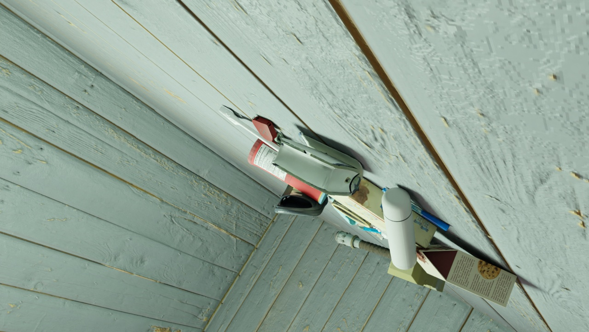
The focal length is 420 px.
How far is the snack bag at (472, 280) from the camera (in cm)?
90.8
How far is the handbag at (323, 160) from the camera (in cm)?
81.6
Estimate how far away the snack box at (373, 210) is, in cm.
94.3
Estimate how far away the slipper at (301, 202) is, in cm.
113.3
